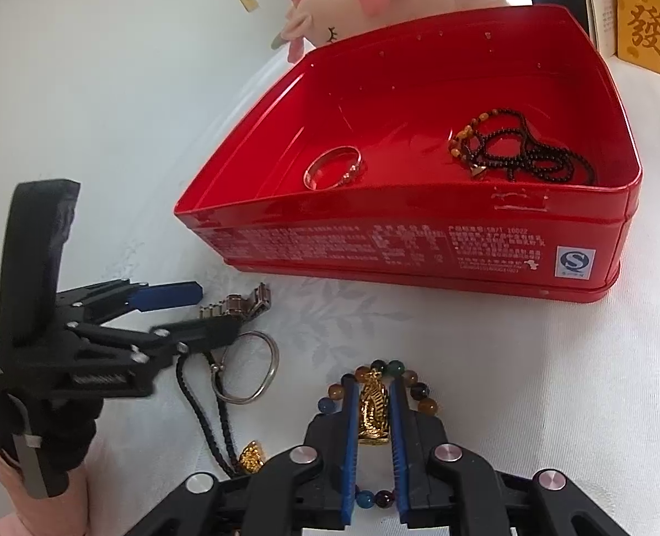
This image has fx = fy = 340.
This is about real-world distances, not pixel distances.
Between pixel [350, 496] and pixel [134, 172], what's the distance? Reply in plain English. The distance from pixel [350, 496] to pixel [134, 172] is 91cm.
What distance is pixel [323, 360] from the camera at? Reply in plain English. The photo places pixel [323, 360] at a depth of 17cm.
What's the extra depth of pixel [178, 74] beyond pixel [651, 235]? Reply in plain English. Relative to the camera, pixel [178, 74] is deeper than pixel [651, 235] by 72cm.
Of the two, pixel [350, 496] and pixel [134, 172], which is closest to the camera? Reply in plain English. Between pixel [350, 496] and pixel [134, 172], the one more in the foreground is pixel [350, 496].
I'm checking: pixel [553, 71] further than 10cm from the camera? Reply YES or NO. YES.
Depth reading at pixel [492, 81]? Reply in plain English. The camera sees pixel [492, 81] at a depth of 24cm.
